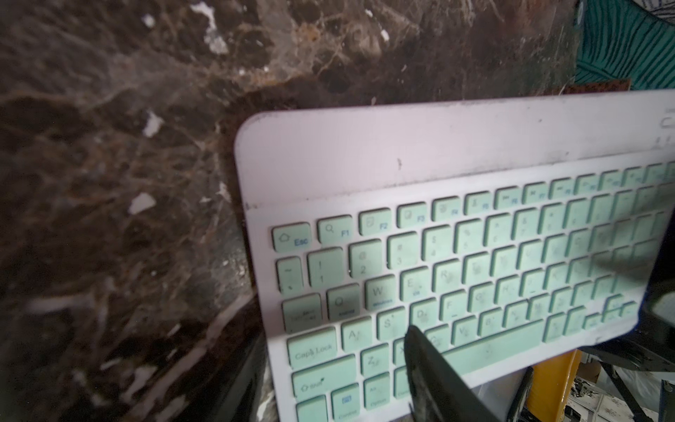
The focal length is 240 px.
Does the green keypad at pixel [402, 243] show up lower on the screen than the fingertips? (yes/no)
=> No
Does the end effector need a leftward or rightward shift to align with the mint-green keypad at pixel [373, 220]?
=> right
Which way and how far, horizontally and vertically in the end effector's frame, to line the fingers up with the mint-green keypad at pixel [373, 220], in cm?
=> right: 1.5 / up: 4.4
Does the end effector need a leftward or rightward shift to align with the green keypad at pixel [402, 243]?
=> right
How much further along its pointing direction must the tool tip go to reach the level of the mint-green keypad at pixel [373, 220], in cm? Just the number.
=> 1.4
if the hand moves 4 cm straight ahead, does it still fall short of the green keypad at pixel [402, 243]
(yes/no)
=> No
